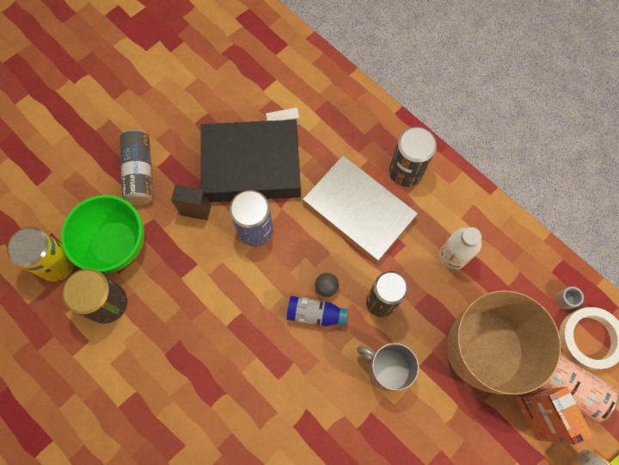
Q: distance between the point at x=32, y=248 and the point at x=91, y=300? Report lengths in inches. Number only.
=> 5.1
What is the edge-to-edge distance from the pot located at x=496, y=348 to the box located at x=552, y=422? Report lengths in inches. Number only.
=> 0.5
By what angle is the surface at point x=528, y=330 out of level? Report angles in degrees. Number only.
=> 82
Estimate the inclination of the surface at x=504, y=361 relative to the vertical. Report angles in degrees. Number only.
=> 90
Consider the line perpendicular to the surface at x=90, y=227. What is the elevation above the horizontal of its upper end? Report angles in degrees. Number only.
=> 36
